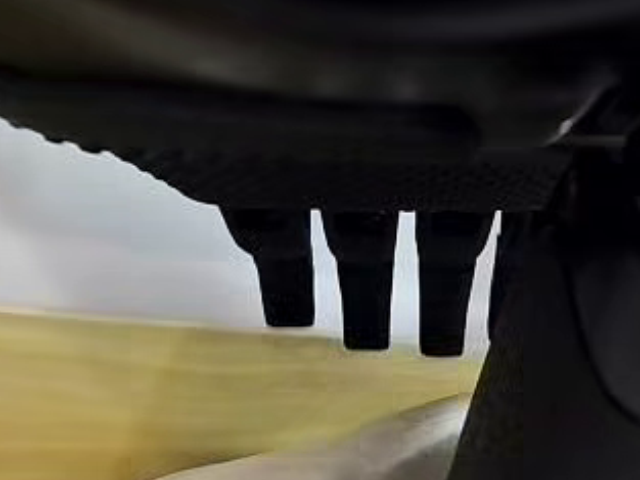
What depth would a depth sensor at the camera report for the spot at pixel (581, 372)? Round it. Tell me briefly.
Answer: Its depth is about 2 inches.
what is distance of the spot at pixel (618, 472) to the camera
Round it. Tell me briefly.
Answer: I'd estimate 2 inches.
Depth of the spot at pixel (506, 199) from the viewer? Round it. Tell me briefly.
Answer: Roughly 3 inches.
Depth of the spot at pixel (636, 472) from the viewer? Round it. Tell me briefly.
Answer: Maybe 2 inches.
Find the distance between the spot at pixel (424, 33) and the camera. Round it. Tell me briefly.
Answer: It's roughly 2 inches from the lens.
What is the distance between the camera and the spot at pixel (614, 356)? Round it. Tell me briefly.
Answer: Estimated at 2 inches.
